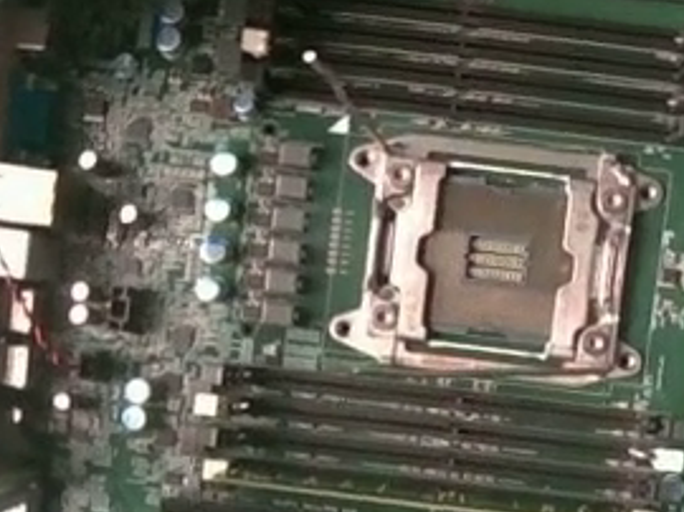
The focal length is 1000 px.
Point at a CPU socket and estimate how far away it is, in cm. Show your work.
Location: (497, 267)
Edge pixels: (367, 246), (626, 274)
Size in the image = sqrt((626 - 367)^2 + (274 - 246)^2) = 261 px
Actual size ≈ 8.5 cm
Distance = focal length * actual size / size in the image = 1000 * 8.5 / 261 = 32.6 cm
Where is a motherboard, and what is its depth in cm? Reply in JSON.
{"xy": [457, 343], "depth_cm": 32.9}
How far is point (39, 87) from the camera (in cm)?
32.9
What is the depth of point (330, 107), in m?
0.330
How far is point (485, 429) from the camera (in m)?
0.332
